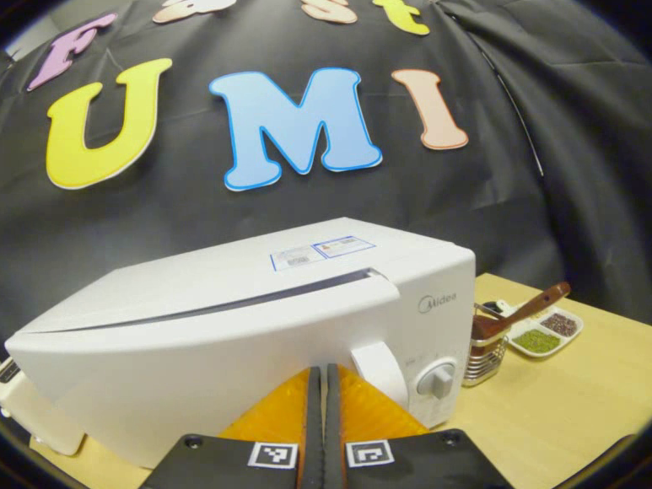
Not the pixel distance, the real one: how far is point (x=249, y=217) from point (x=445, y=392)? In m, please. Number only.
0.477

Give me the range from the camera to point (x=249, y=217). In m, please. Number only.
0.526

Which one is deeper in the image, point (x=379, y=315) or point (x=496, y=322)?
point (x=496, y=322)

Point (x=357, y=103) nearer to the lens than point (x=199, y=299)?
no

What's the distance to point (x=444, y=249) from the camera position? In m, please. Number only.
0.190

